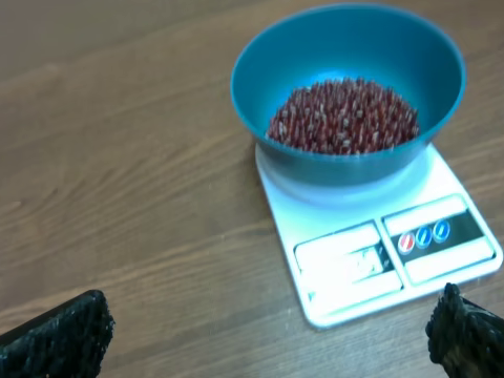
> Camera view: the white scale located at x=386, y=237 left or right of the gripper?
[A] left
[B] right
B
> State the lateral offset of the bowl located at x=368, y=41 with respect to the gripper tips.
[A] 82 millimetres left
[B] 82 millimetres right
B
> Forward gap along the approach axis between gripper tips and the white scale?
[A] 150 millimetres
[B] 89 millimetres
A
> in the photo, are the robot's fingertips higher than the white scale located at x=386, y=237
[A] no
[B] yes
A
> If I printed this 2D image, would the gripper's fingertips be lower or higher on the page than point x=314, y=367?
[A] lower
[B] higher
B
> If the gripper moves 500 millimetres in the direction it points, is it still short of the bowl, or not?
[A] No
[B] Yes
A
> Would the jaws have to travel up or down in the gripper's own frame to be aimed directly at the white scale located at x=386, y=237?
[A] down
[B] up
A
